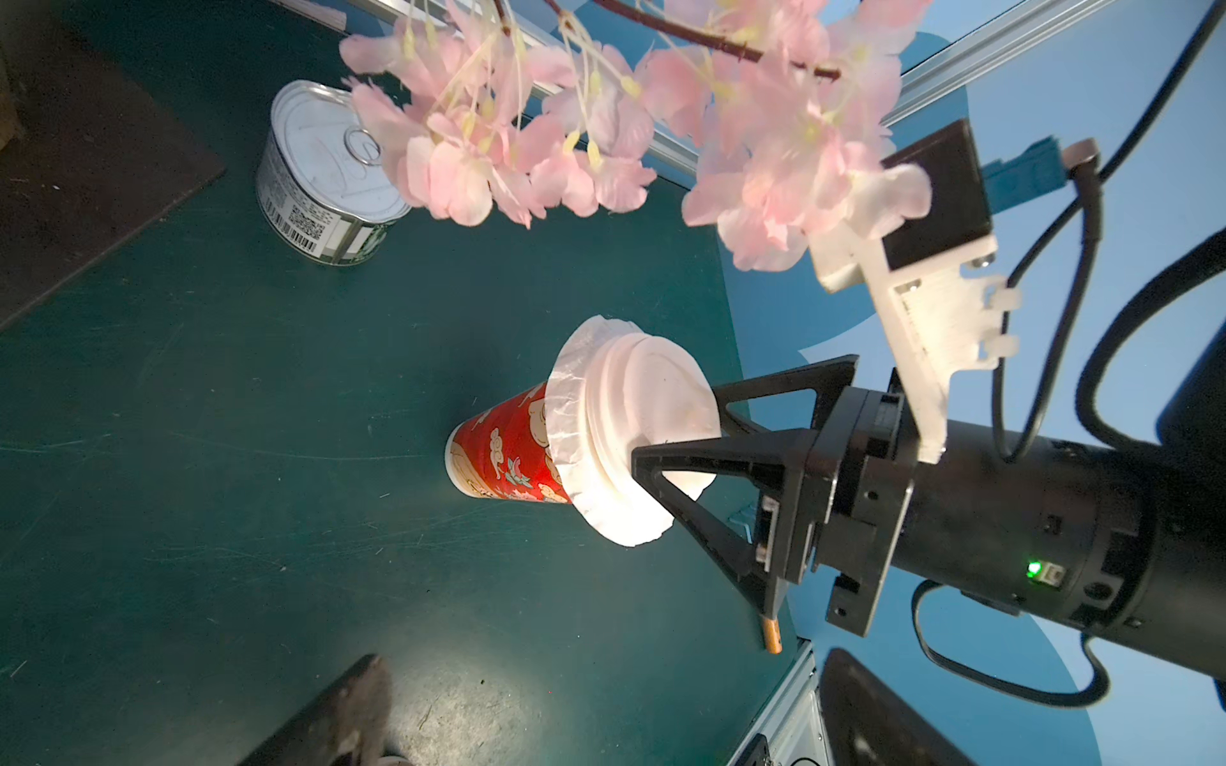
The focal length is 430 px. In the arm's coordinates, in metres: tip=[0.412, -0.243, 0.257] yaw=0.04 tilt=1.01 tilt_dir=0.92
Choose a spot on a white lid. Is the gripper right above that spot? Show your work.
White lid: at (329, 150)
Spot straight below the gripper: (323, 574)
Offset right in the image ≈ -0.040 m
Offset up in the image ≈ 0.216 m
Image right, in the arm's axes = (cos(yaw), sin(yaw)) = (cos(0.04), sin(0.04)) = (0.999, 0.040)
Image up, in the arm's axes = (-sin(yaw), cos(yaw)) = (-0.040, 0.999)
Move = offset right · image right + offset up · image up = -0.040 · (0.999, 0.040) + 0.216 · (-0.040, 0.999) = (-0.049, 0.214) m
Target = tip + move = (0.412, -0.243) + (-0.049, 0.214) = (0.363, -0.029) m
Length of the move = √((-0.049)² + 0.214²) = 0.220 m
Lined up (within 0.02 m)? 0.220 ≥ 0.02, so no
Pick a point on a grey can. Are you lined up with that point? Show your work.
Grey can: at (329, 200)
Spot straight below the gripper: (323, 574)
Offset right in the image ≈ -0.036 m
Offset up in the image ≈ 0.189 m
Image right, in the arm's axes = (cos(yaw), sin(yaw)) = (cos(0.04), sin(0.04)) = (0.999, 0.040)
Image up, in the arm's axes = (-sin(yaw), cos(yaw)) = (-0.040, 0.999)
Move = offset right · image right + offset up · image up = -0.036 · (0.999, 0.040) + 0.189 · (-0.040, 0.999) = (-0.044, 0.187) m
Target = tip + move = (0.412, -0.243) + (-0.044, 0.187) = (0.368, -0.056) m
Length of the move = √((-0.044)² + 0.187²) = 0.192 m
Lined up (within 0.02 m)? 0.192 ≥ 0.02, so no
